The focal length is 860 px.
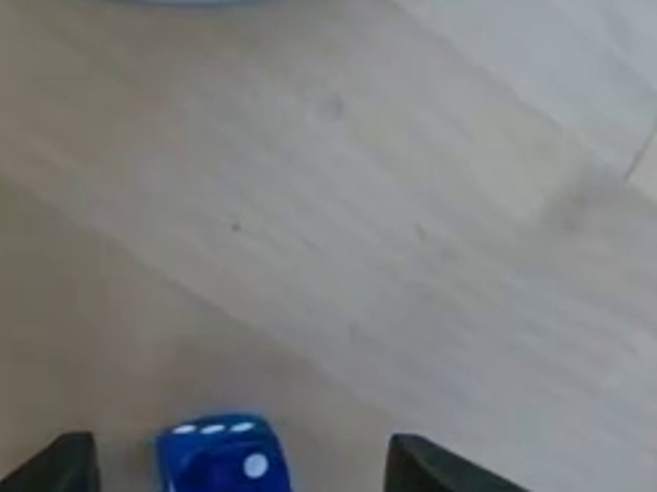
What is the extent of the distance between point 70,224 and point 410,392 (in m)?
0.051

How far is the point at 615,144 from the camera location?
13.3 centimetres

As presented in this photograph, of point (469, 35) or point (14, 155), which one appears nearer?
point (14, 155)

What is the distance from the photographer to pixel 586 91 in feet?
0.431

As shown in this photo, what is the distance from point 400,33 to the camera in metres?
0.121

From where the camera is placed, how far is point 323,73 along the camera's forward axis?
11.7 centimetres

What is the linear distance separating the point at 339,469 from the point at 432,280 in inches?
1.13

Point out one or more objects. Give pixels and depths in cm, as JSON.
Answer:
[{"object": "tiny blue die", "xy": [227, 485], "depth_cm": 10.6}]

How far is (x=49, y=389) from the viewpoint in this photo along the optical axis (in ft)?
0.339

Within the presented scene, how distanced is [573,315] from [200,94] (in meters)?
0.062

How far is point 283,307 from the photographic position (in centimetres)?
11.4

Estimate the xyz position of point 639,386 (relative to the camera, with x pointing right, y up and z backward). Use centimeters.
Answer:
(4.4, -2.1, -13.5)

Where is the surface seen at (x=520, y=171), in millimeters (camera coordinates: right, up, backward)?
(25, 10, -128)

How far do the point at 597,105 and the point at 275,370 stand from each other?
59 millimetres

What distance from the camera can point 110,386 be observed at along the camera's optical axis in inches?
4.18

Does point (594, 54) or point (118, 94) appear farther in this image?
point (594, 54)

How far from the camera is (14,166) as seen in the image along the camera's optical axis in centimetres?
10.2
